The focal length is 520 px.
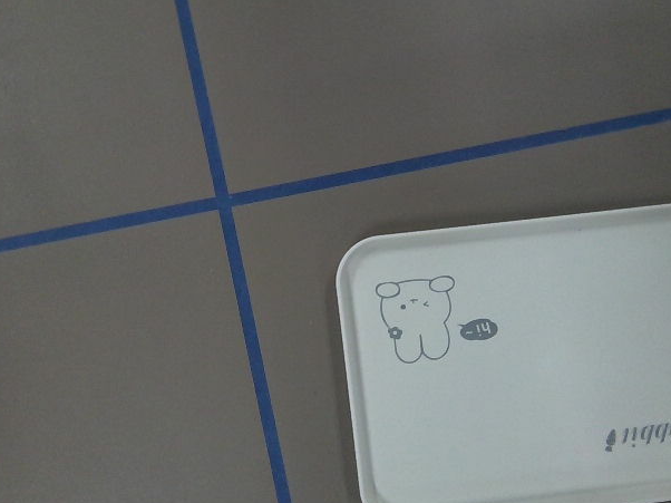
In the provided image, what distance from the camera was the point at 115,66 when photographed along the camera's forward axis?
0.397 metres

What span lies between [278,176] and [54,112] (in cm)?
17.6

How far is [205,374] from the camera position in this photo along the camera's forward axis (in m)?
0.391

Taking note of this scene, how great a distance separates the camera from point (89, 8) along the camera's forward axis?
1.308 feet

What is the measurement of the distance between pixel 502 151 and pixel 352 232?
5.14 inches

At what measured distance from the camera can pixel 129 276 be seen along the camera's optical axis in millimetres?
393

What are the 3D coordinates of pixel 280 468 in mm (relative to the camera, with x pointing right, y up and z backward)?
(-42, -164, -388)

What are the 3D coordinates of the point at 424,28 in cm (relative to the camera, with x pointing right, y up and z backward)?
(6.8, 17.1, -40.0)

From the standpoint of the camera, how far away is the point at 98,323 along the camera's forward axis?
0.392m

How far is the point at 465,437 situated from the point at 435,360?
6.2cm

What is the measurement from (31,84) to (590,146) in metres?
0.428

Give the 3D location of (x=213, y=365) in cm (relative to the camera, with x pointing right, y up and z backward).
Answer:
(-9.2, -8.6, -39.1)

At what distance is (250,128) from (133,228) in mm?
116

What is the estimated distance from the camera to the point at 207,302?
392 millimetres

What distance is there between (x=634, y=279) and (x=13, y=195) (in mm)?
474

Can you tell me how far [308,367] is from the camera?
15.37 inches

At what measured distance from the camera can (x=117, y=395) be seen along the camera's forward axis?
0.390 m

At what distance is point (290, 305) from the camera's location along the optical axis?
1.286 ft
